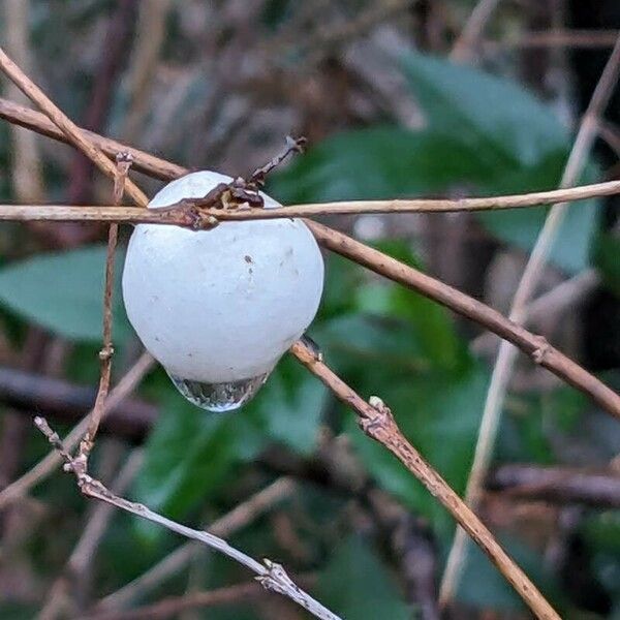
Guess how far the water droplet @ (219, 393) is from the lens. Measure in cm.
roughly 10.4 cm

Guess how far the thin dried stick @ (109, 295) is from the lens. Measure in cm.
roughly 10.3 cm

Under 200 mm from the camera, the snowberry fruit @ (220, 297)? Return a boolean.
true

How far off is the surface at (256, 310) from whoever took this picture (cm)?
roughly 9.9 cm

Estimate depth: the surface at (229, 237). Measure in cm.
roughly 9.8 cm

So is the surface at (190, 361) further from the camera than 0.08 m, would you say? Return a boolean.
true

